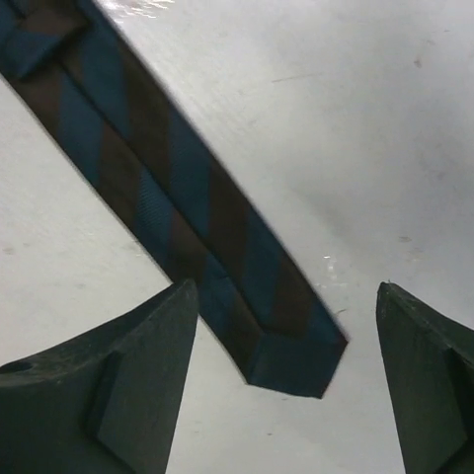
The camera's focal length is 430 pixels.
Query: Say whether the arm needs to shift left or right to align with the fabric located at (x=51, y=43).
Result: left
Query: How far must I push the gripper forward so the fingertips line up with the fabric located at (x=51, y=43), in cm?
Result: 10.4
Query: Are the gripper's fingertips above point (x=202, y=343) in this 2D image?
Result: yes
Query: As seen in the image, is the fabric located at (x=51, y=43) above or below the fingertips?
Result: above
